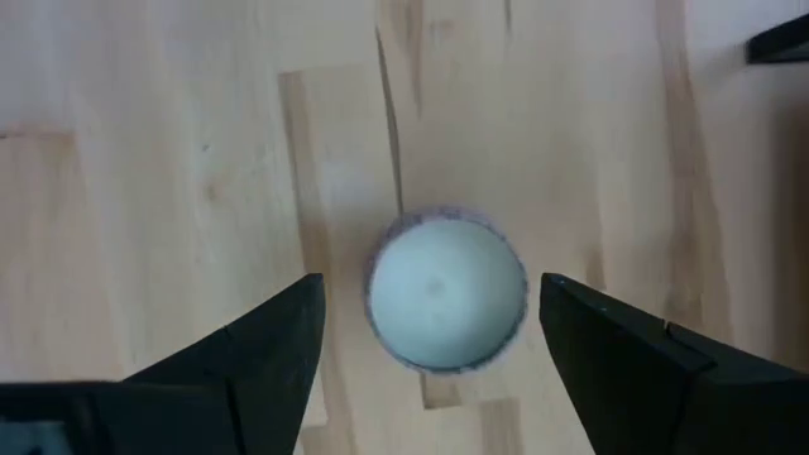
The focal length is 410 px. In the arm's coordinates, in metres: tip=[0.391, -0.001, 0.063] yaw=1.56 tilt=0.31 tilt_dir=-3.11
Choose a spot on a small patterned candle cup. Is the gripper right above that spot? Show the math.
Small patterned candle cup: at (446, 292)
Where the gripper would land: (433, 269)
Offset right in the image ≈ 0.005 m
Offset up in the image ≈ -0.009 m
Image right, in the arm's axes = (cos(yaw), sin(yaw)) = (cos(1.56), sin(1.56)) = (0.011, 1.000)
Image up, in the arm's axes = (-sin(yaw), cos(yaw)) = (-1.000, 0.011)
Move = offset right × image right + offset up × image up = 0.005 × (0.011, 1.000) + (-0.009) × (-1.000, 0.011) = (0.009, 0.005) m
Target = tip + move = (0.391, -0.001) + (0.009, 0.005) = (0.400, 0.004) m
Length of the move = √(0.009² + 0.005²) = 0.010 m
Lined up (within 0.02 m)? 0.010 < 0.02, so yes
